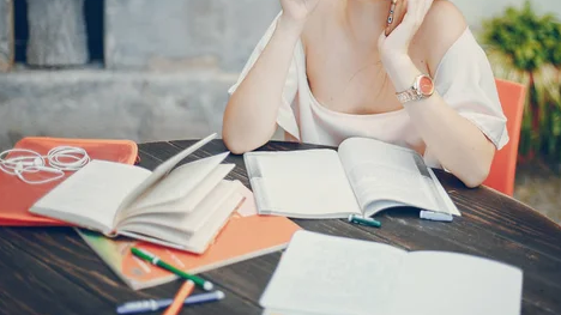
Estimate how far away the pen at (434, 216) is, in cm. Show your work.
Edges: (419, 214), (453, 218)
Actual size across the line of sight ≈ 7.5 cm
Apparent size = √((453 - 419)² + (218 - 214)²) = 34 px
Focal length ≈ 670 px
Distance = focal length · actual size / apparent size = 670 · 7.5 / 34 = 147.8 cm
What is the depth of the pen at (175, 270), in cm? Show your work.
Edges: (130, 248), (213, 288)
Actual size across the line of sight ≈ 16.3 cm
Apparent size = √((213 - 130)² + (288 - 248)²) = 92 px
Distance = focal length · actual size / apparent size = 670 · 16.3 / 92 = 118.7 cm
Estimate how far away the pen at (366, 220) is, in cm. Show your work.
Edges: (347, 218), (381, 224)
Actual size across the line of sight ≈ 7.3 cm
Apparent size = √((381 - 347)² + (224 - 218)²) = 35 px
Distance = focal length · actual size / apparent size = 670 · 7.3 / 35 = 139.7 cm
